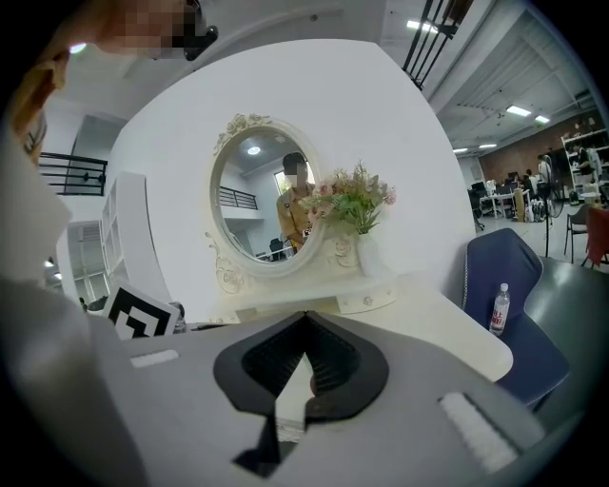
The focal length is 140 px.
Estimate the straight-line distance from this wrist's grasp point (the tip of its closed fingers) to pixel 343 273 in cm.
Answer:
41.3

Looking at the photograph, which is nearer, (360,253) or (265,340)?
(265,340)

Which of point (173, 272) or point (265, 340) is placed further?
point (173, 272)

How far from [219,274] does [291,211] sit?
1.445 feet

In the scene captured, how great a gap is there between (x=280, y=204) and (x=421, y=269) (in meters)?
0.60

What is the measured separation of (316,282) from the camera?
1.678ft

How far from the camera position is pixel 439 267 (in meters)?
0.44

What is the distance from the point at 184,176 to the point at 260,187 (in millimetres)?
477

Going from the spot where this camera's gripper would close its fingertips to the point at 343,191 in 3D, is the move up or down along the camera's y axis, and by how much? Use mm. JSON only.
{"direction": "up", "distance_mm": 181}

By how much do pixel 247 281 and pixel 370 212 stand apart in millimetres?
540

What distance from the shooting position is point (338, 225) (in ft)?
1.57

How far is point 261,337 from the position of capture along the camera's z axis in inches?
2.73

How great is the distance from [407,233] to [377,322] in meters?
0.33

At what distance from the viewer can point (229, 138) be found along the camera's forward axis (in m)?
0.50

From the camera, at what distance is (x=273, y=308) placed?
56.1cm

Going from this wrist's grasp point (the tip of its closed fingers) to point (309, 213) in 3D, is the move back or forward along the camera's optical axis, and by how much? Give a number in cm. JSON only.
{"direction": "forward", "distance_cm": 31.1}

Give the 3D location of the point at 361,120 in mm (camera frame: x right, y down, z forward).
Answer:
(209, -463, 429)

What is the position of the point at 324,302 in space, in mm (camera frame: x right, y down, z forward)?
(66, 228, 506)

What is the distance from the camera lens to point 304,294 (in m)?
0.43

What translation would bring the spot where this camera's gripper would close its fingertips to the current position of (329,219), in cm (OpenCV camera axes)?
(7.0, -11.3, 27.3)

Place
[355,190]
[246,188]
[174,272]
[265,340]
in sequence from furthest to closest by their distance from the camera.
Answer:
[174,272] → [246,188] → [355,190] → [265,340]

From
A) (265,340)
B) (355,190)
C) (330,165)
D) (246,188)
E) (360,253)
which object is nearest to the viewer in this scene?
(265,340)

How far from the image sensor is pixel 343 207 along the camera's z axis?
1.141 feet

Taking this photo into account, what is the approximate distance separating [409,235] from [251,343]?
0.57 m

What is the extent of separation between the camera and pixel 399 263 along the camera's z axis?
46.9cm

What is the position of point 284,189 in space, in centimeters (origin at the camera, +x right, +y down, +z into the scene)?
(-8.1, -19.8, 52.4)
